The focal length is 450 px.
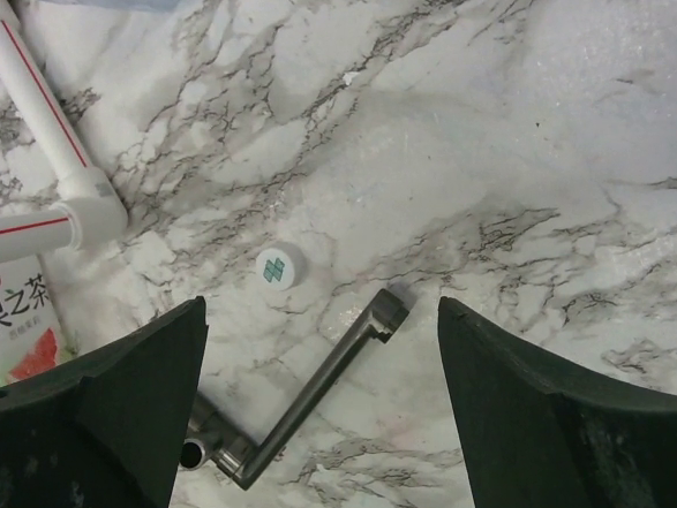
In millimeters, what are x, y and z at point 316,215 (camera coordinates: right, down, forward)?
(-13, -23, 277)

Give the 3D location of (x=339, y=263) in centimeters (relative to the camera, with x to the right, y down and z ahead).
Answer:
(0.1, 0.6, 27.9)

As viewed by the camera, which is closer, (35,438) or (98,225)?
(35,438)

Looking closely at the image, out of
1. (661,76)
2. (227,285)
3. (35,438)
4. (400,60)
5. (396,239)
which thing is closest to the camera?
(35,438)

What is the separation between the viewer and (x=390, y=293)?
25.9 cm

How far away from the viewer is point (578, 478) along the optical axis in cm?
6.3

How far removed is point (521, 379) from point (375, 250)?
0.19 m

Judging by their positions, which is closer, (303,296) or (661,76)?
(661,76)

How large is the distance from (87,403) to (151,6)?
0.911ft

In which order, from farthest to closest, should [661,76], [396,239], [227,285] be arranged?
[227,285] > [396,239] > [661,76]

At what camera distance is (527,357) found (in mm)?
94

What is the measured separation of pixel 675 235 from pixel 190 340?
0.712 ft

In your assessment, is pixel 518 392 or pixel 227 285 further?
pixel 227 285

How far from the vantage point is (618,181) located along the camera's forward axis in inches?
8.34

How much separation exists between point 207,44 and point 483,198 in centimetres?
19.1

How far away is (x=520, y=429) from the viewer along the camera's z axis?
0.08 metres

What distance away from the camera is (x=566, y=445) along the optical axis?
0.215 feet

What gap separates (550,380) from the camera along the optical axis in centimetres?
8.0

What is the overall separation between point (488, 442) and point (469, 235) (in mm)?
158

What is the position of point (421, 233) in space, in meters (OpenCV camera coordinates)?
(0.047, -0.012, 0.255)

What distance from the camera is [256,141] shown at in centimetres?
28.0

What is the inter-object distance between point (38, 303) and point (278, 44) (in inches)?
11.78

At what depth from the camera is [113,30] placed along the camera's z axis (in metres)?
0.30
